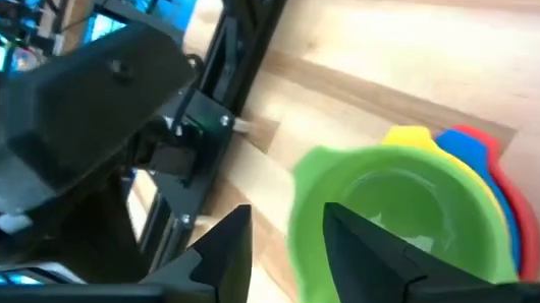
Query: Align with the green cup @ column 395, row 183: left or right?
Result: right
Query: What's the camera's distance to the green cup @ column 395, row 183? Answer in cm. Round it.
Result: 13cm
